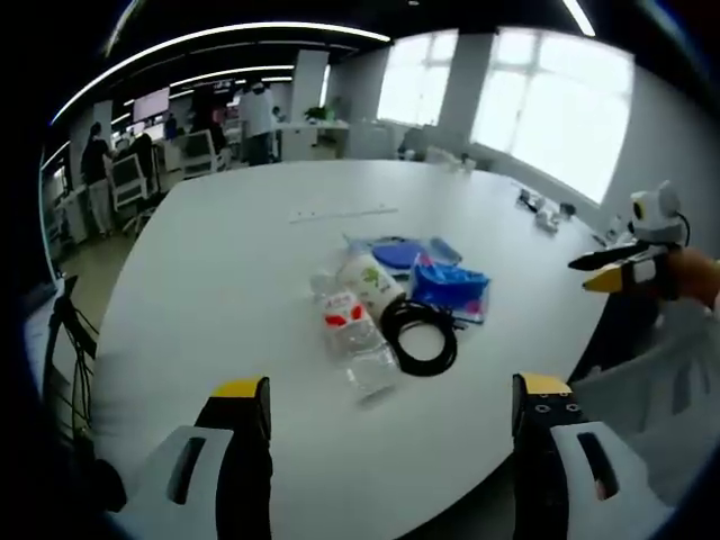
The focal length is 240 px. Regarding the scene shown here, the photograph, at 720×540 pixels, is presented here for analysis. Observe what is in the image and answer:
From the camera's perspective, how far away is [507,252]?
0.569m

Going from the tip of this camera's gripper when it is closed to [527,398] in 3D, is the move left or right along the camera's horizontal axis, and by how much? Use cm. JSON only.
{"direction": "right", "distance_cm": 6.3}

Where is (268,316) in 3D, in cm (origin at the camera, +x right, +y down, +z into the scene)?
(-16.0, 5.4, 30.3)

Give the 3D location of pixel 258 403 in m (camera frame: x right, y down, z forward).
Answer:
(-0.051, 0.051, 0.078)

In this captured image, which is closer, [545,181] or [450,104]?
[545,181]

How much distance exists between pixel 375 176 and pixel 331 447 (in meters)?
0.895

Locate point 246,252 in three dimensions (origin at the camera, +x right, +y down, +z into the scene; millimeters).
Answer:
(-260, -49, 401)

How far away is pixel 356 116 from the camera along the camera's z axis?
428.4 centimetres

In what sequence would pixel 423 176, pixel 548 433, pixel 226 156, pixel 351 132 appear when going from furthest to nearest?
1. pixel 226 156
2. pixel 351 132
3. pixel 423 176
4. pixel 548 433

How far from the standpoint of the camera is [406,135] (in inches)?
101.78

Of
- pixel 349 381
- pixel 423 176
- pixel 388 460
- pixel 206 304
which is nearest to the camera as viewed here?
pixel 388 460

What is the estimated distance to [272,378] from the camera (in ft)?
0.772

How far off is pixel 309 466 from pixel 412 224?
0.543 meters

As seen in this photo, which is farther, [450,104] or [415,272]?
[450,104]

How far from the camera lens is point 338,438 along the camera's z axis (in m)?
0.199

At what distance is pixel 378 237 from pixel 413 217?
0.545ft

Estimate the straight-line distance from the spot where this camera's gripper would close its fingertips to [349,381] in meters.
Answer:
0.150

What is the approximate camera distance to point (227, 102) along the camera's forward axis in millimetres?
1949

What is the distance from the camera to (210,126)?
1.592 metres

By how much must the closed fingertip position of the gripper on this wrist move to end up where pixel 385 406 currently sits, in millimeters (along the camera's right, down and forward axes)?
(5, 91, 112)

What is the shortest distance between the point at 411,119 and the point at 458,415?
4.015m

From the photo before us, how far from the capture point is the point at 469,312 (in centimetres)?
36.5

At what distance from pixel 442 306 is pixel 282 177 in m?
0.730

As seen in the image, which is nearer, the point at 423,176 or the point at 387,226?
the point at 387,226

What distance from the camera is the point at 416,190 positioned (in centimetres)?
81.6

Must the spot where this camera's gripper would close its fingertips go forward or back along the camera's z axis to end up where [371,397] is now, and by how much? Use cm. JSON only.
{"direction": "forward", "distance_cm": 11.8}

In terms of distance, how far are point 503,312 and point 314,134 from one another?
323.5 centimetres
